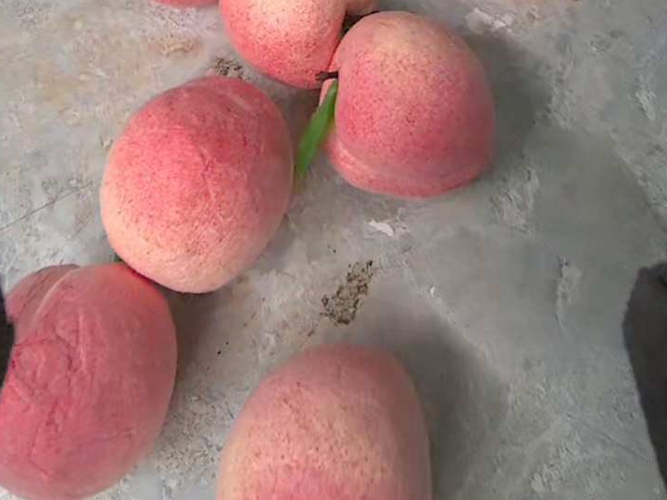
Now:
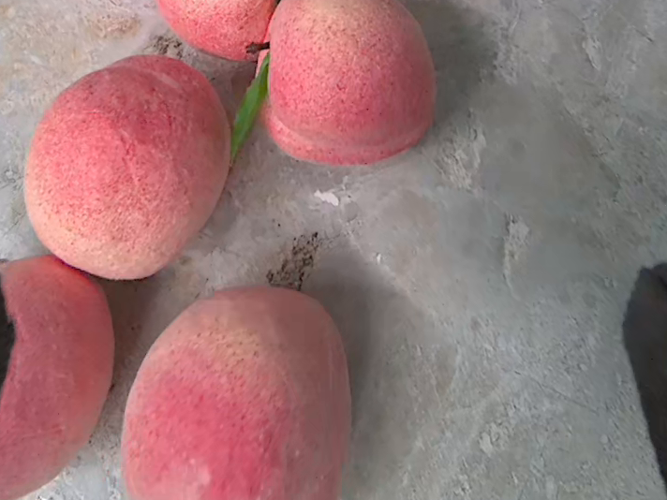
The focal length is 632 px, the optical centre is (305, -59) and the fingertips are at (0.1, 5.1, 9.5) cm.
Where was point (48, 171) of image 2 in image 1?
[129, 182]
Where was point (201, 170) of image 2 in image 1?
[272, 191]
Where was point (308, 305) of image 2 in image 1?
[367, 335]
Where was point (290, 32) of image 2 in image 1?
[361, 63]
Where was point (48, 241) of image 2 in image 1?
[122, 249]
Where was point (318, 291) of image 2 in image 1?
[373, 319]
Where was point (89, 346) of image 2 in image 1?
[158, 355]
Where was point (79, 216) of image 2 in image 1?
[157, 227]
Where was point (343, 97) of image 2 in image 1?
[411, 130]
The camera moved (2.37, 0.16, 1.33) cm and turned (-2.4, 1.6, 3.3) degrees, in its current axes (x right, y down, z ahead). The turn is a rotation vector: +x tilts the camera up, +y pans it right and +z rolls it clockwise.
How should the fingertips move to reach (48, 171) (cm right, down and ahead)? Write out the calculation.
In image 1: (129, 182)
Lens distortion: small
Without the rotation = (129, 182) rotated by (2.4, -1.6, -3.3) degrees = (126, 164)
Parallax in x = 126 − 48 = 78 px
Pixels from centre = 126 − 305 = -179 px
Depth = (focal length × move right − pixels from centre × move ahead) ÷ parallax = (632 × 2.37 − (-179) × 1.33) ÷ 78 = (1497.84 − (-238.07)) ÷ 78 = 1735.91 ÷ 78 = 22.3 cm
Right of the camera ≈ -9.1 cm
Down from the camera ≈ 7.6 cm
From the fingertips = (right, down, depth) − fingertips = (-9.1, 7.6, 22.3) − (0.1, 5.1, 9.5) = (-9.2, 2.5, 12.8) cm
Would the fingertips close on that exact spot? no
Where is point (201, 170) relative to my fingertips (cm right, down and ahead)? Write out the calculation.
In image 1: (272, 191)
Lens distortion: small
Without the rotation = (272, 191) rotated by (2.4, -1.6, -3.3) degrees = (268, 163)
Parallax in x = 268 − 201 = 67 px
Pixels from centre = 268 − 305 = -37 px
Depth = (focal length × move right − pixels from centre × move ahead) ÷ parallax = (632 × 2.37 − (-37) × 1.33) ÷ 67 = (1497.84 − (-49.21)) ÷ 67 = 1547.05 ÷ 67 = 23.1 cm
Right of the camera ≈ -3.8 cm
Down from the camera ≈ 7.9 cm
From the fingertips = (right, down, depth) − fingertips = (-3.8, 7.9, 23.1) − (0.1, 5.1, 9.5) = (-3.9, 2.8, 13.6) cm
Would the fingertips close on that exact spot? no
